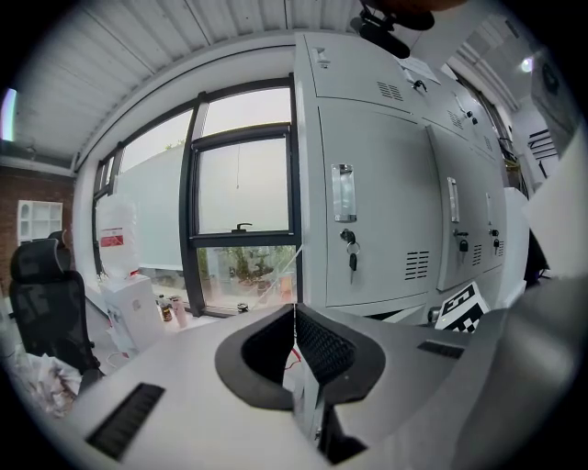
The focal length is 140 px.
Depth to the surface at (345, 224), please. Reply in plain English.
Close to 24.2 centimeters.
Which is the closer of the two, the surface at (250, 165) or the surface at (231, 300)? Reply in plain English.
The surface at (250, 165).
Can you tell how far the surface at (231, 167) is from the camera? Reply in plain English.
I'd say 97.1 centimeters.
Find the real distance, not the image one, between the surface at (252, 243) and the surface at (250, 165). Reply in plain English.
59.1 centimeters
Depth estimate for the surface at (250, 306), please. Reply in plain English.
Roughly 110.9 centimeters from the viewpoint.
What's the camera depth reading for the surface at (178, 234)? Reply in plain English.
The depth is 105.2 centimeters.
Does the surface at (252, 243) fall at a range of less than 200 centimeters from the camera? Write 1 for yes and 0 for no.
1
